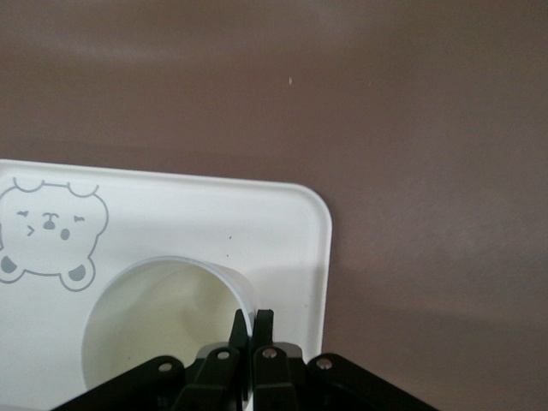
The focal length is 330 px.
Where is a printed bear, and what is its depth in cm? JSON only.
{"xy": [52, 226], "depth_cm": 27.9}
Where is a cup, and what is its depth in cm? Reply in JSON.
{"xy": [168, 306], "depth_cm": 21.7}
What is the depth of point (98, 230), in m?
0.28
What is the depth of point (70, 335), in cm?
27.0
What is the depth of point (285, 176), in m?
0.27
